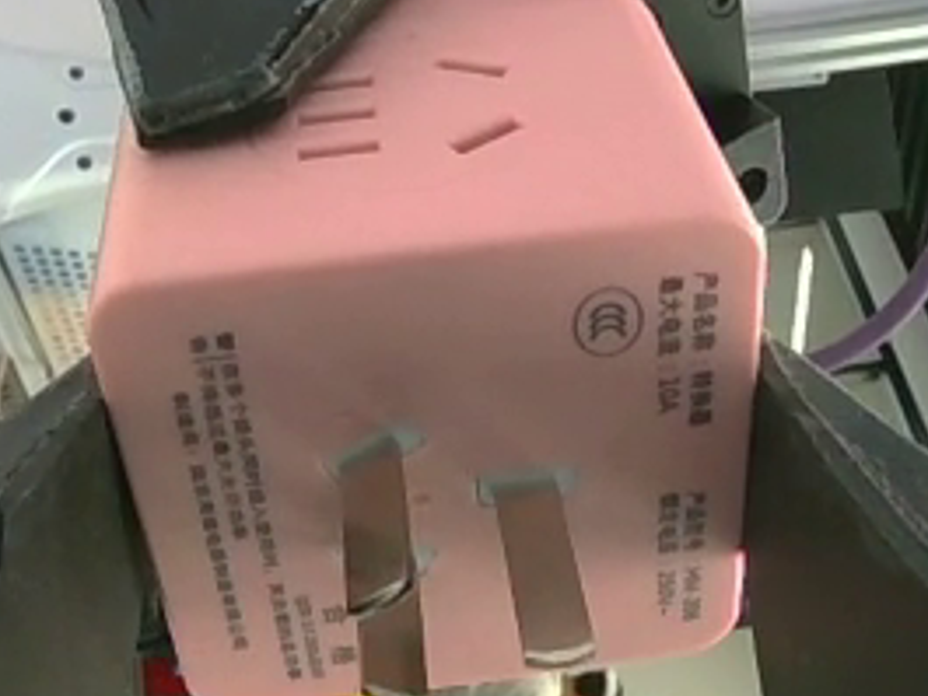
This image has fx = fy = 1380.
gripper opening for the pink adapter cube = 0.06 metres
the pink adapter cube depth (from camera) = 0.12 metres
